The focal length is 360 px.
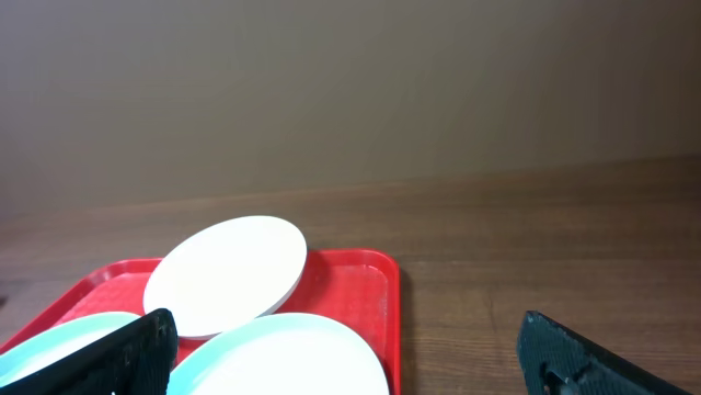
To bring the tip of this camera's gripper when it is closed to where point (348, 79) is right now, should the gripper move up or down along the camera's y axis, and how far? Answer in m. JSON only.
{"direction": "up", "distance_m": 0.217}

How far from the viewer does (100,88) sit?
609 mm

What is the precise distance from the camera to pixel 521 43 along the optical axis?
506 mm

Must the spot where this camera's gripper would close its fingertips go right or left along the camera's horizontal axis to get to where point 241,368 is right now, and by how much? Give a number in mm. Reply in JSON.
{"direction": "left", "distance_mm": 92}

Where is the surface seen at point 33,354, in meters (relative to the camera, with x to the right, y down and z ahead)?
(-0.318, 0.161, 0.357)

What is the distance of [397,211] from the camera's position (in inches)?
21.01

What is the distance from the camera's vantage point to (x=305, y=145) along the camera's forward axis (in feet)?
2.02

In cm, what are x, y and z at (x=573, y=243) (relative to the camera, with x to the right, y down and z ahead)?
(25.8, 5.4, 40.2)

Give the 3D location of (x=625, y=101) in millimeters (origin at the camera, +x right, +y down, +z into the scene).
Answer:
(416, -141, 525)

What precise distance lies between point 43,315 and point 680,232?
0.73m

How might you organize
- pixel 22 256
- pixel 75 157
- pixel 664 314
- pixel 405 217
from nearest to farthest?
1. pixel 664 314
2. pixel 405 217
3. pixel 22 256
4. pixel 75 157

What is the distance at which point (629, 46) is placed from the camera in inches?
19.39

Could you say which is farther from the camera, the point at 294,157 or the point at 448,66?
the point at 294,157

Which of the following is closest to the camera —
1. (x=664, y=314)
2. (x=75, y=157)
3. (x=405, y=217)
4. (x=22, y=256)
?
(x=664, y=314)

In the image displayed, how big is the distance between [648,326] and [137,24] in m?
0.74

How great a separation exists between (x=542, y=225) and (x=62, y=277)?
0.66 metres

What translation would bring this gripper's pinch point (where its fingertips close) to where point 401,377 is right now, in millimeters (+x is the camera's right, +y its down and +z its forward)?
(44, 111, 189)

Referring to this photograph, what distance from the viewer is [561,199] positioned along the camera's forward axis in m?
0.49

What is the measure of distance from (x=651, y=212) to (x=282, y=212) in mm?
507

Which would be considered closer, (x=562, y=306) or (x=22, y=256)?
(x=562, y=306)

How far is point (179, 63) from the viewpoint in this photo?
0.57m

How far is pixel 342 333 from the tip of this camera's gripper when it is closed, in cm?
22.4

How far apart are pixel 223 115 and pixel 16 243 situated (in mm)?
440

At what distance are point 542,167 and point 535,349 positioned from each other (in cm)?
57.9

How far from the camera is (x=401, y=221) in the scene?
505 millimetres

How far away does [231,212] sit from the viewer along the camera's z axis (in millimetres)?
616
